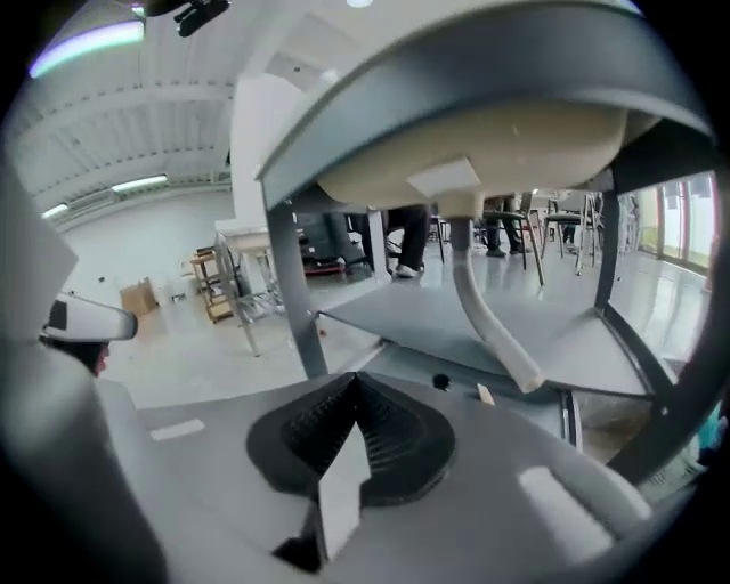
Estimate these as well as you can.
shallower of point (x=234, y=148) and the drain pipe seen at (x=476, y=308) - The drain pipe seen at (x=476, y=308)
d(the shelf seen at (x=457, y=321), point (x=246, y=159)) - 1.998 m
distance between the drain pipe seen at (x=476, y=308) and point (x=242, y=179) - 1.897 m
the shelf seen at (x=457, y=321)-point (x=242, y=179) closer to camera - The shelf seen at (x=457, y=321)
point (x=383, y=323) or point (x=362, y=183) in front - Point (x=362, y=183)
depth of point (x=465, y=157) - 0.141 m
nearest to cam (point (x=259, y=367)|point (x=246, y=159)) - Point (x=259, y=367)
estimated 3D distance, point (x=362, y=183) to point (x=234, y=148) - 1.842 m
